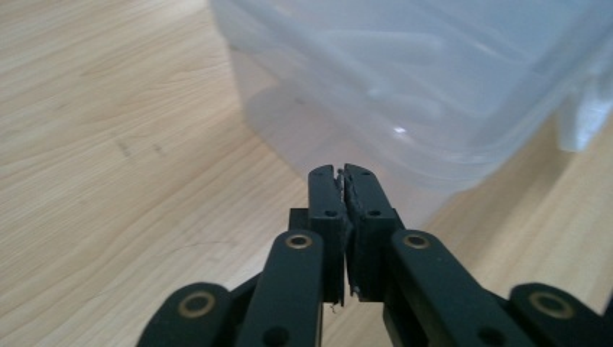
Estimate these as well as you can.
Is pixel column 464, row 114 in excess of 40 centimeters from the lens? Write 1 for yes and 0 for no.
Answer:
0
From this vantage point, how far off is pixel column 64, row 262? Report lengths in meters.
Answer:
From where the picture was taken, pixel column 64, row 262 is about 0.203 meters away.
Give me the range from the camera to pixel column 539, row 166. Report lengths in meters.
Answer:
The depth of pixel column 539, row 166 is 0.262 meters.
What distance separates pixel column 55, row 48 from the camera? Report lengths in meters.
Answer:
Pixel column 55, row 48 appears at a camera distance of 0.302 meters.
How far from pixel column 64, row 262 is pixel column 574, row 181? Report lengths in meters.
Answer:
The vector from pixel column 574, row 181 to pixel column 64, row 262 has a length of 0.385 meters.
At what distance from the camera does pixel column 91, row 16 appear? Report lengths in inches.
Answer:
The distance from the camera to pixel column 91, row 16 is 13.0 inches.
